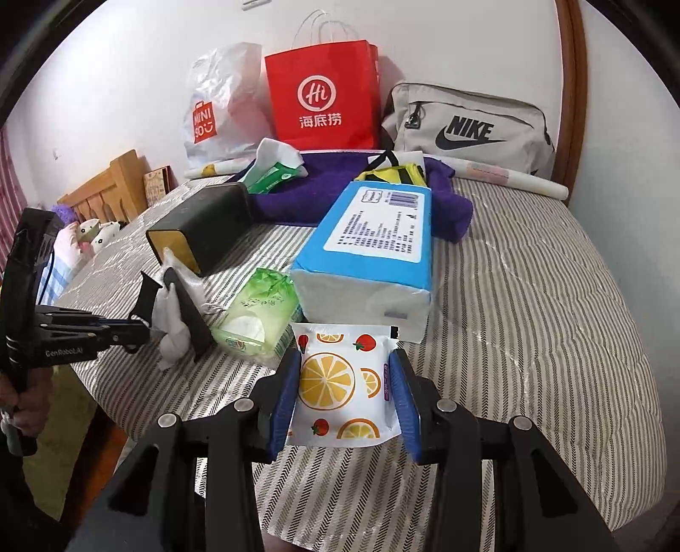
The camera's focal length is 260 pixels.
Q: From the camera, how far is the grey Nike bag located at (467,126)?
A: ~0.382 meters
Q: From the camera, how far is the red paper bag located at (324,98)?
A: ~0.438 meters
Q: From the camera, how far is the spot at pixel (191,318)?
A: ~0.187 meters
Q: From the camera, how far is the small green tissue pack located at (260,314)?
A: ~0.179 meters
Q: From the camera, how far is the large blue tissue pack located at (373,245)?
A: ~0.169 meters
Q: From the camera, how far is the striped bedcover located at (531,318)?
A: ~0.186 meters
